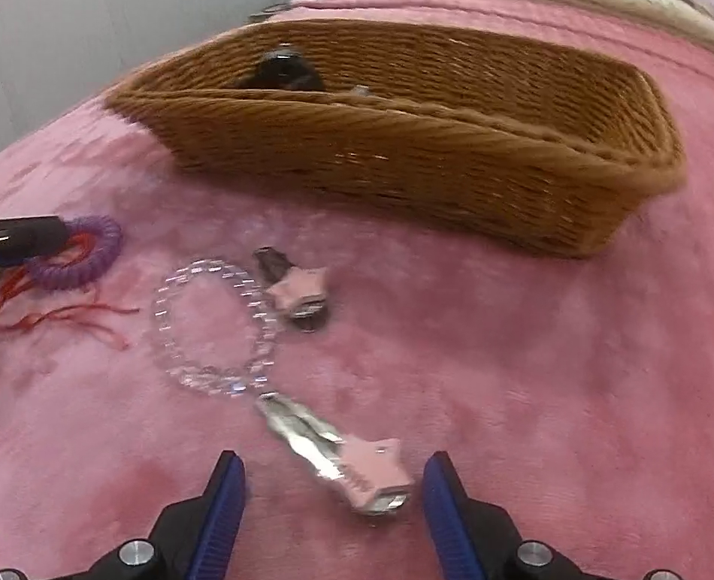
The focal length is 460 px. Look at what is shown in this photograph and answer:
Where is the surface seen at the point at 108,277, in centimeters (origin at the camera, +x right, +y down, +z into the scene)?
(-11.1, -0.8, 18.7)

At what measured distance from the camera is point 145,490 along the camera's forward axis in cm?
11.4

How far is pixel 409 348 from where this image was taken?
15.1 centimetres

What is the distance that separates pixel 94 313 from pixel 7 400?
5.2 centimetres

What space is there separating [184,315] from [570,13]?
40.95 inches

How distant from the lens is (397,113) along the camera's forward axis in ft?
0.501

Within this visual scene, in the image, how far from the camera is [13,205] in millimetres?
259

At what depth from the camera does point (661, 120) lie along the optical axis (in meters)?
0.158

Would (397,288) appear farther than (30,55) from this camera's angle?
No

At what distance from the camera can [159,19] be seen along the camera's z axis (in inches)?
47.79

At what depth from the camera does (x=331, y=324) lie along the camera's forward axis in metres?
0.160

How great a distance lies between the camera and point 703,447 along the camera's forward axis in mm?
115

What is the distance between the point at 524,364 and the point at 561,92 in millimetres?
212

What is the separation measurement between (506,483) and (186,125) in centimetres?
20.9

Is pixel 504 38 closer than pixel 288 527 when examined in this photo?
No

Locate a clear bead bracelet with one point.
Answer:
[219, 332]

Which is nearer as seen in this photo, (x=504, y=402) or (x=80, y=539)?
(x=80, y=539)

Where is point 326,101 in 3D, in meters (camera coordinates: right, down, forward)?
(-0.011, -0.072, 0.166)
